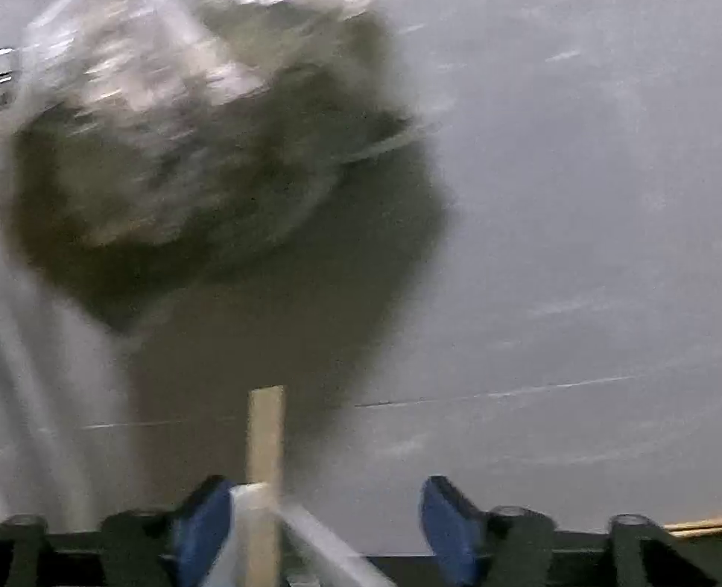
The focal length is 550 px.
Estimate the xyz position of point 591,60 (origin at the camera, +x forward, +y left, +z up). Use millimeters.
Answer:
(327, -155, 159)

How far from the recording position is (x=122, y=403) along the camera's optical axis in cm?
49.4

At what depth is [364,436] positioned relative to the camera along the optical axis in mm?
428

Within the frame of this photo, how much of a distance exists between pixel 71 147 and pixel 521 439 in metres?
0.355

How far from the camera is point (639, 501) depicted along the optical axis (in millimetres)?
370

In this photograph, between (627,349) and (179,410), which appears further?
(179,410)

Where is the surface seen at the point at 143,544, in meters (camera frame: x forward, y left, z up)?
(0.083, 0.037, -0.043)

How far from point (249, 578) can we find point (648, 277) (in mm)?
309

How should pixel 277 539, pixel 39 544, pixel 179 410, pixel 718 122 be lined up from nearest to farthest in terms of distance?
pixel 39 544 → pixel 277 539 → pixel 718 122 → pixel 179 410

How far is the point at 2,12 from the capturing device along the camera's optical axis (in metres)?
0.444

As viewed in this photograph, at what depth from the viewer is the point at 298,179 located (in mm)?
303

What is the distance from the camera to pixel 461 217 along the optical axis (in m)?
0.375

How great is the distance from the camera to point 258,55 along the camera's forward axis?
25.6cm

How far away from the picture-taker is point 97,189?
26.6cm

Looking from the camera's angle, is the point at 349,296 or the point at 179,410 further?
the point at 179,410

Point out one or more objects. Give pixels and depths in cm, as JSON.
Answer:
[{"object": "chopstick", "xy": [264, 469], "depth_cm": 23.1}]

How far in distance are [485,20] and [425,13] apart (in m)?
0.042

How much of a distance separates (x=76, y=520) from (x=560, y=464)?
0.531 m
